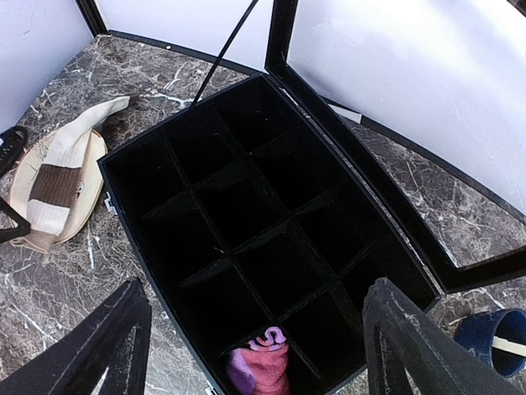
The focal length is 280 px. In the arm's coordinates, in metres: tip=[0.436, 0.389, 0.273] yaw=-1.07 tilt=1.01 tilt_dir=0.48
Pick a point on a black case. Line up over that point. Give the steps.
Black case: pixel (261, 261)
Spot straight below the gripper: (251, 308)
Error right in the image ≈ 0.012 m
Error up in the image ≈ 0.057 m
Image right, in the arm's axes = (cos(yaw), sin(yaw)) = (cos(-1.07), sin(-1.07)) = (0.480, -0.877)
Image up, in the arm's axes = (-sin(yaw), cos(yaw)) = (0.877, 0.480)
Move = error right × image right + error up × image up = 0.012 × (0.480, -0.877) + 0.057 × (0.877, 0.480) = (0.056, 0.017) m
Target = tip + move = (0.436, 0.389) + (0.056, 0.017) = (0.492, 0.406) m
Distance to move = √(0.056² + 0.017²) = 0.059 m
Lined up already (within 0.02 m)? 0.059 ≥ 0.02, so no
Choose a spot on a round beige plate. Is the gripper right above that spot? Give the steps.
Round beige plate: pixel (90, 181)
Spot straight below the gripper: (251, 308)
Error right in the image ≈ -0.232 m
Error up in the image ≈ 0.157 m
Image right, in the arm's axes = (cos(yaw), sin(yaw)) = (cos(-1.07), sin(-1.07)) = (0.480, -0.877)
Image up, in the arm's axes = (-sin(yaw), cos(yaw)) = (0.877, 0.480)
Move = error right × image right + error up × image up = -0.232 × (0.480, -0.877) + 0.157 × (0.877, 0.480) = (0.026, 0.279) m
Target = tip + move = (0.436, 0.389) + (0.026, 0.279) = (0.462, 0.668) m
Distance to move = √(0.026² + 0.279²) = 0.280 m
Lined up (within 0.02 m)? 0.280 ≥ 0.02, so no
